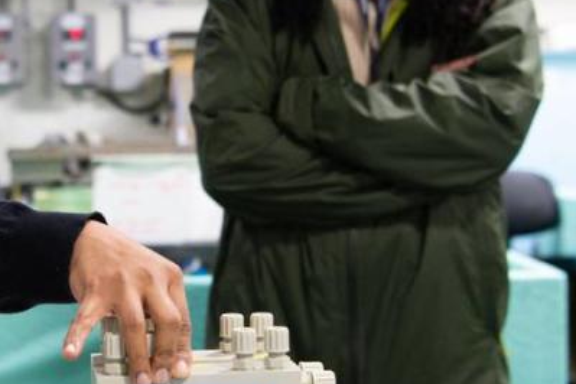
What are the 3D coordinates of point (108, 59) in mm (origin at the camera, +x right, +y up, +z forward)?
(-968, 715, 5197)

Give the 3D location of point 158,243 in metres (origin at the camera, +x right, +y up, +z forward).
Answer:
(-0.39, -0.15, 2.89)

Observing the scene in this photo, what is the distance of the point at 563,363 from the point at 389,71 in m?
0.98

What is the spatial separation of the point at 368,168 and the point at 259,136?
0.16 metres

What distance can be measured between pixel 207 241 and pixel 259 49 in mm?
1529

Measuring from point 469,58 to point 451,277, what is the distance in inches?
13.0

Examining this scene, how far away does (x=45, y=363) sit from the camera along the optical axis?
84.3 inches

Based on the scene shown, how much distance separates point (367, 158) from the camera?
4.55ft

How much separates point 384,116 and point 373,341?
323 millimetres

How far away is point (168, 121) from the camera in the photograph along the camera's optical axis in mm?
5119

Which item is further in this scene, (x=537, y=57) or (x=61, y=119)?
(x=61, y=119)

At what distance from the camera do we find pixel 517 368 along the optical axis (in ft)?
7.12

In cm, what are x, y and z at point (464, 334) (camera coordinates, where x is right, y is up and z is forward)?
(25, -20, 143)

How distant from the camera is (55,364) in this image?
2.15 meters

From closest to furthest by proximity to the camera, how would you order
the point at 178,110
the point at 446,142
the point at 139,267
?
1. the point at 139,267
2. the point at 446,142
3. the point at 178,110

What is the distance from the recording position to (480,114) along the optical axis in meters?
1.42

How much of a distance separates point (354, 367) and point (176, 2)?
3358 millimetres

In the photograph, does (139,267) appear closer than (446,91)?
Yes

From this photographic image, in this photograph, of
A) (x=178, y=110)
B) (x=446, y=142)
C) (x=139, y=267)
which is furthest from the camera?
(x=178, y=110)

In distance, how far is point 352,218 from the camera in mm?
1423

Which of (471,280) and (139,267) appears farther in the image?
(471,280)

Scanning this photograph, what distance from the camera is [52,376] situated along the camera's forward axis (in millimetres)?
2159

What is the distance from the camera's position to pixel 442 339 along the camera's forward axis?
1421mm
